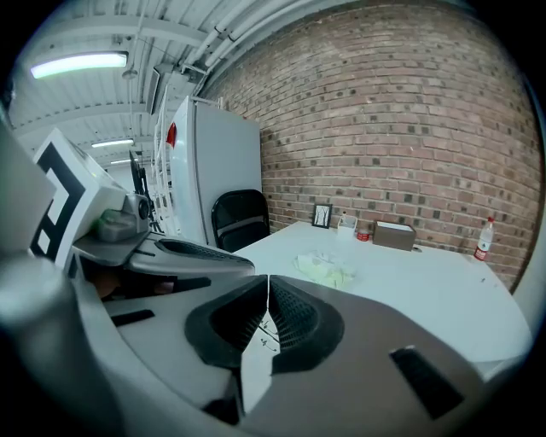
Q: Depth to the point at <245, 280>, please. A rough figure will do.
A: 10cm.
Q: Depth to the point at <349, 184>, please. A rough figure will do.
A: 65cm.
Q: Depth to the point at <214, 218>, please. A rough figure will do.
A: 67cm.
Q: Depth to the point at <215, 250>, please. A rough figure will do.
A: 12cm.
Q: Depth to the point at <289, 293>, please. A rough figure will do.
A: 8cm.
Q: Depth to the point at <362, 246>, please. A rough figure will do.
A: 52cm.
Q: please estimate depth for the point at <247, 266>
A rough figure will do.
A: 11cm.
